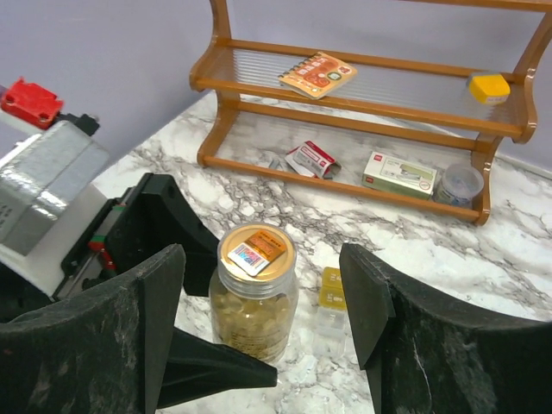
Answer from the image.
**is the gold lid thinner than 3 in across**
yes

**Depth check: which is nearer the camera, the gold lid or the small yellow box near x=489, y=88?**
the gold lid

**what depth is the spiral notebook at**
roughly 20.3 in

